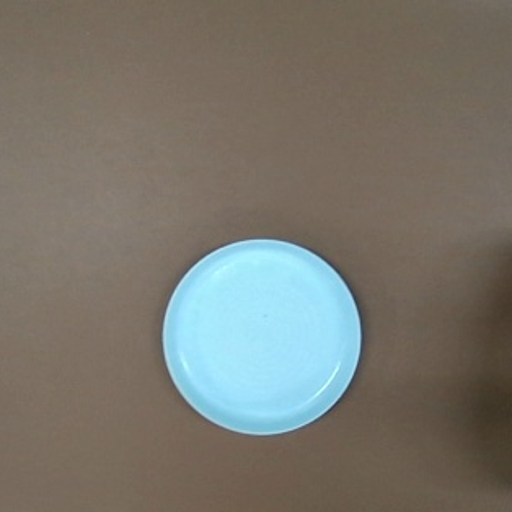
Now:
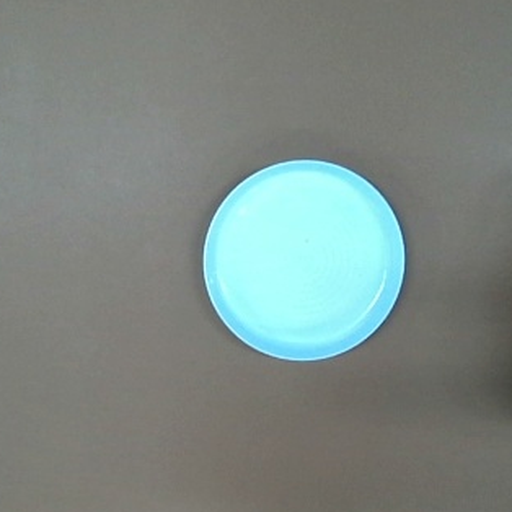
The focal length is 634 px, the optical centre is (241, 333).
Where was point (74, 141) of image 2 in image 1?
[35, 224]
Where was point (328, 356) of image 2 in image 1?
[290, 429]
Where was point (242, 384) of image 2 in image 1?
[206, 457]
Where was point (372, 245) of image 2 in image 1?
[329, 319]
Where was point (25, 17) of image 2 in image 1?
out of view
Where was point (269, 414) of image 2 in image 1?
[235, 488]
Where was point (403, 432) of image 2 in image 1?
[369, 502]
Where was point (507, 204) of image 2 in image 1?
[460, 276]
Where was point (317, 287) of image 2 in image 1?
[276, 361]
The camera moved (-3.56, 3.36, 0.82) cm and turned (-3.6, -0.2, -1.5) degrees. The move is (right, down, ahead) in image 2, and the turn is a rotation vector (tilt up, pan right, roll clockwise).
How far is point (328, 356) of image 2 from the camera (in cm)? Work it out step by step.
Same point in image 1: (290, 429)
Lens distortion: small
Without the rotation = (290, 429) rotated by (3.6, 0.2, 1.5) degrees = (290, 390)
Disparity in x = 290 - 328 = -38 px
Pixels from centre = 290 - 241 = 49 px
Depth = (focal length * move right - pixels from centre * move ahead) / disparity = (634 * (-3.56) - 49 * 0.82) / (-38) = (-2257.04 - 40.18) / (-38) = -2297.22 / (-38) = 60.5 cm
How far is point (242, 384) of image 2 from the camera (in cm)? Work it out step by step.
Same point in image 1: (206, 457)
Lens distortion: small
Without the rotation = (206, 457) rotated by (3.6, 0.2, 1.5) degrees = (206, 415)
Disparity in x = 206 - 242 = -36 px
Pixels from centre = 206 - 241 = -35 px
Depth = (focal length * move right - pixels from centre * move ahead) / disparity = (634 * (-3.56) - (-35) * 0.82) / (-36) = (-2257.04 - (-28.7)) / (-36) = -2228.34 / (-36) = 61.9 cm
